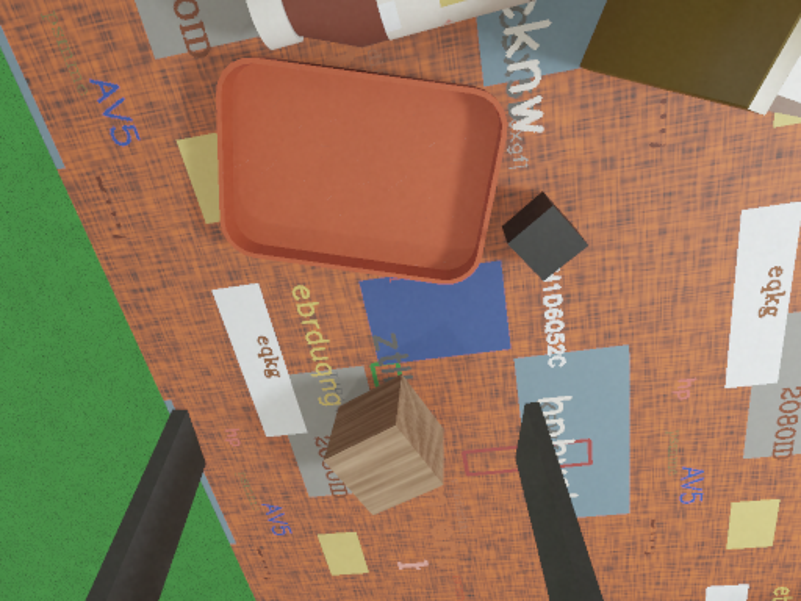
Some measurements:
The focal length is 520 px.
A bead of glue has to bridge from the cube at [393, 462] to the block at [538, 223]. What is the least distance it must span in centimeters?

10.3

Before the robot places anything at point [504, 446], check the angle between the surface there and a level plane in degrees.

0

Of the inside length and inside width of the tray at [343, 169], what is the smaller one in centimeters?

9.1

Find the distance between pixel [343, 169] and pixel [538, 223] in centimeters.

10.0

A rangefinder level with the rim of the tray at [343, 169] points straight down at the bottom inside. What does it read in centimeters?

1.4

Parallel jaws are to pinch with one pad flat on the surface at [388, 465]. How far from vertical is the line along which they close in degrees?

0

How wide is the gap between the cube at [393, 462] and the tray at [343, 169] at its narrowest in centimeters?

7.0

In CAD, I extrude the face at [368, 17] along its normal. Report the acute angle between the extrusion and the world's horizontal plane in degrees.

50

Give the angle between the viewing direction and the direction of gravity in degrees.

26

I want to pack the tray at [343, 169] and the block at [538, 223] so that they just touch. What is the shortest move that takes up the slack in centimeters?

0.9

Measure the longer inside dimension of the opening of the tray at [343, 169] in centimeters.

12.9

